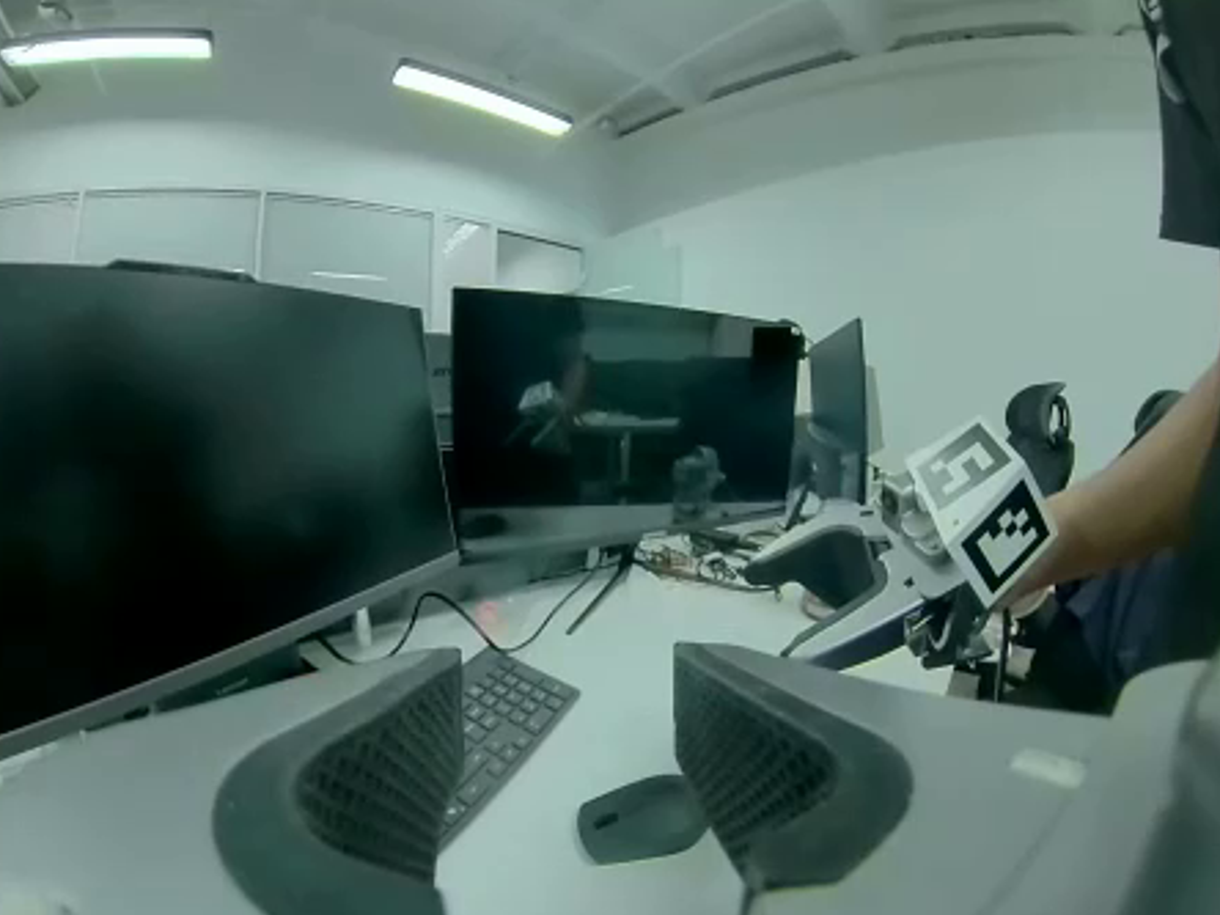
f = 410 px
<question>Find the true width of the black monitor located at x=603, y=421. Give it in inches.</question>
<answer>14.1 inches</answer>
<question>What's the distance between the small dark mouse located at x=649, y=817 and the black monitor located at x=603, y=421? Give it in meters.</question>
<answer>0.466 meters</answer>
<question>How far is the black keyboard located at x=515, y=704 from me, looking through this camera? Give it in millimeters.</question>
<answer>390 millimeters</answer>
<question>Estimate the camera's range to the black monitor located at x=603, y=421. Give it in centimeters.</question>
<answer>58.9 centimeters</answer>
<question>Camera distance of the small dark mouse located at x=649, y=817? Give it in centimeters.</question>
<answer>26.3 centimeters</answer>
